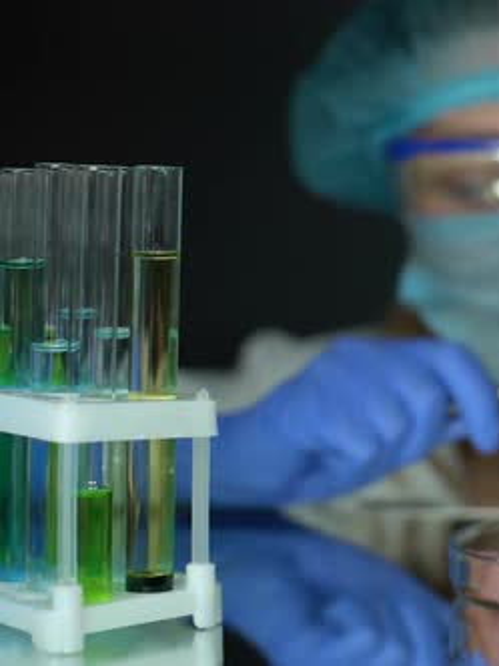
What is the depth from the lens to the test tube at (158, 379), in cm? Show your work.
Opposite edges: (156, 165), (148, 591)
Actual size across the view: about 14.3 cm
Apparent size = sqrt((156 - 148)^2 + (591 - 165)^2) = 426 px
Focal length: about 3450 px
Distance = focal length * actual size / apparent size = 3450 * 14.3 / 426 = 115.8 cm
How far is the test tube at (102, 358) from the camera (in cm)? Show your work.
Opposite edges: (105, 165), (105, 600)
Actual size across the view: about 14.5 cm
Apparent size = 600 - 165 = 435 px
Distance = focal length * actual size / apparent size = 3450 * 14.5 / 435 = 115.0 cm
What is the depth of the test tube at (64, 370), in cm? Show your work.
Opposite edges: (64, 166), (48, 579)
Actual size across the view: about 13.8 cm
Apparent size = sqrt((64 - 48)^2 + (579 - 166)^2) = 413 px
Distance = focal length * actual size / apparent size = 3450 * 13.8 / 413 = 115.3 cm
